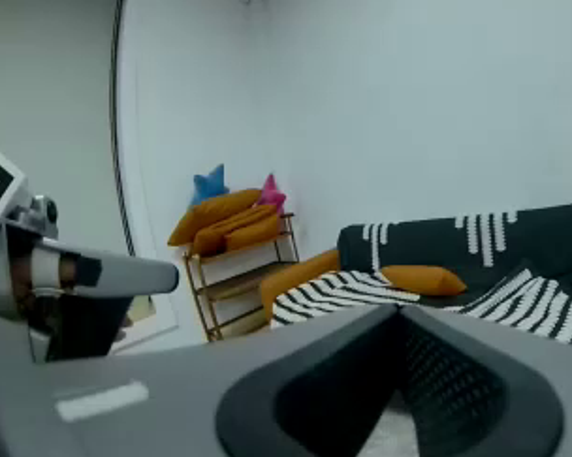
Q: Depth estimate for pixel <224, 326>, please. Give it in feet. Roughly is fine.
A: approx. 7 ft
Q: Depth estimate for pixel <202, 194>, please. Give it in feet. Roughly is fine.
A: approx. 6 ft
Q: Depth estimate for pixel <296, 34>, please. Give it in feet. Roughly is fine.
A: approx. 6 ft
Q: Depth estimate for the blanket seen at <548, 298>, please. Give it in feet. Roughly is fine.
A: approx. 2 ft
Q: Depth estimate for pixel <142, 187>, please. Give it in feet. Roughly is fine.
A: approx. 6 ft
